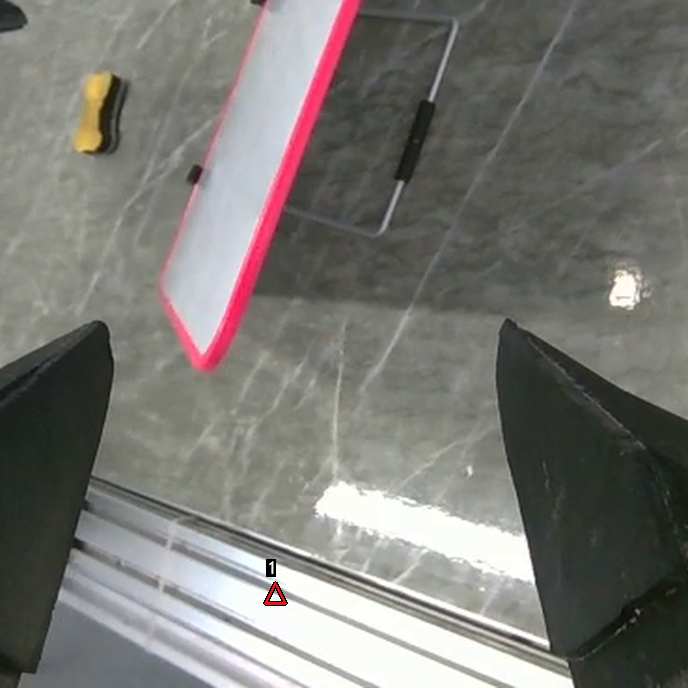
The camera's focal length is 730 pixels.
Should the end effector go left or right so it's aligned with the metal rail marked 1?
left
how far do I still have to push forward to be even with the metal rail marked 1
approx. 49 mm
